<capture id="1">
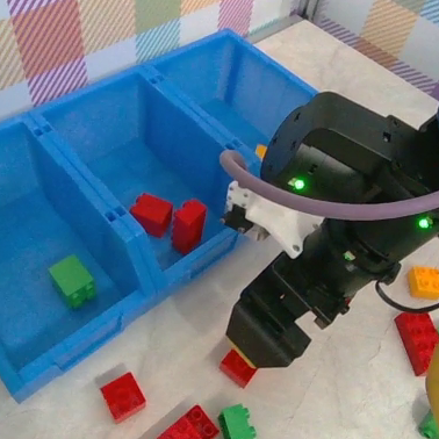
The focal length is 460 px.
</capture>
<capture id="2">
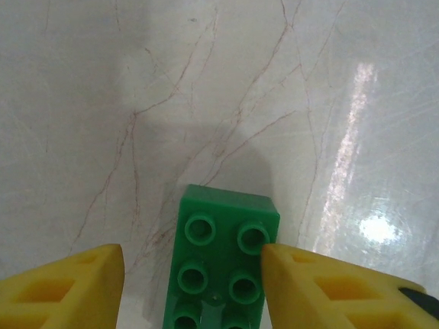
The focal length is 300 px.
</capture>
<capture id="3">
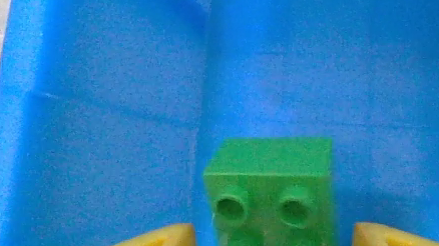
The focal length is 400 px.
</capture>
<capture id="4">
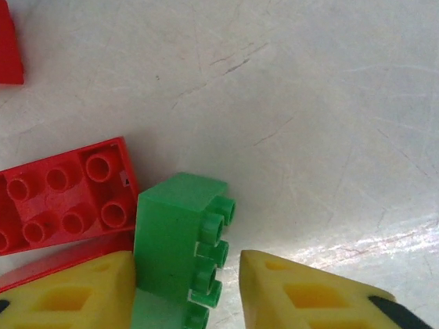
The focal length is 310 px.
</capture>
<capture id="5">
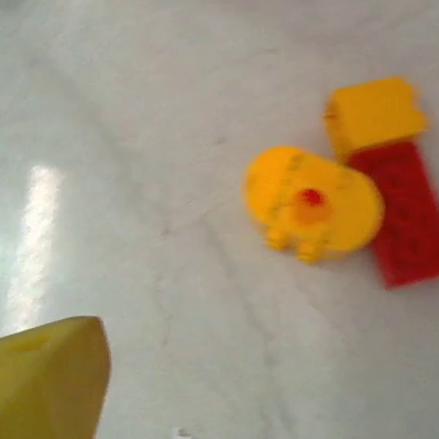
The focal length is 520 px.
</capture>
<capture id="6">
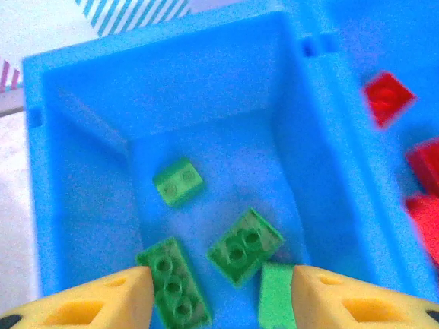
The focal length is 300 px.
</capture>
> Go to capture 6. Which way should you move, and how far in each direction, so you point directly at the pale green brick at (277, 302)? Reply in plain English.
The offset is 3.7 cm right and 9.0 cm down.
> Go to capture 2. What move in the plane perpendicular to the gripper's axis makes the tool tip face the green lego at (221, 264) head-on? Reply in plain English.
Move the gripper 0.9 cm right and 0.3 cm down.
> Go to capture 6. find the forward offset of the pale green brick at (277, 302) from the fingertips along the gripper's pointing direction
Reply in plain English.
That'd be 6.8 cm.
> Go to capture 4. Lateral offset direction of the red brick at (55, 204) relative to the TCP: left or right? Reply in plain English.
From what I can see, left.
